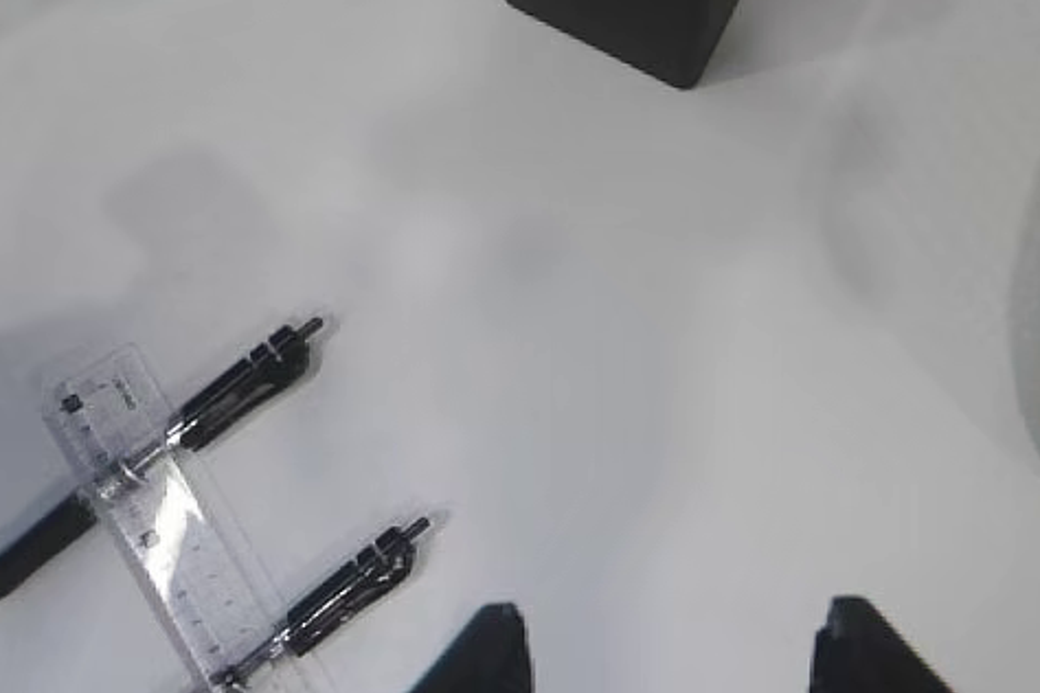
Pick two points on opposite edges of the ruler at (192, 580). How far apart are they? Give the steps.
True size ~ 3.2 cm
Opposite edges: (152, 604), (241, 553)
Size in the image = sqrt((241 - 152)**2 + (604 - 553)**2) = 103 px
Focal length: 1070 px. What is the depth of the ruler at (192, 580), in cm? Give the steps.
Distance = focal length * true size / size in the image = 1070 * 3.2 / 103 = 33.2 cm
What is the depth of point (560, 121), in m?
0.368
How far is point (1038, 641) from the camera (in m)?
0.355
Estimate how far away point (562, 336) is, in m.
0.360
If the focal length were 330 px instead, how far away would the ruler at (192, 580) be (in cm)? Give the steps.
Distance = focal length * true size / size in the image = 330 * 3.2 / 103 = 10.3 cm
